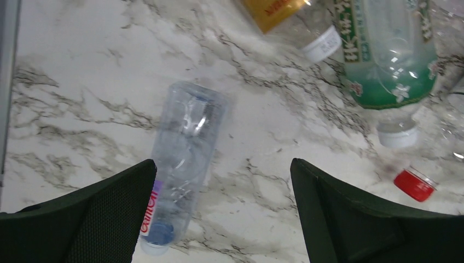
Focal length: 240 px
the spot where the bottle at pixel x=386, y=27 is: what camera-relative move (left/right, up/down, forward/back) gets the red cap at pixel x=419, y=190 there? Report lengths in cm. Use signs: + is right and down and forward.
=> -7.2, -13.1, -6.1
Is the red cap at pixel x=419, y=190 narrow enough to fit in a gripper that opens to 4 centimeters?
=> yes
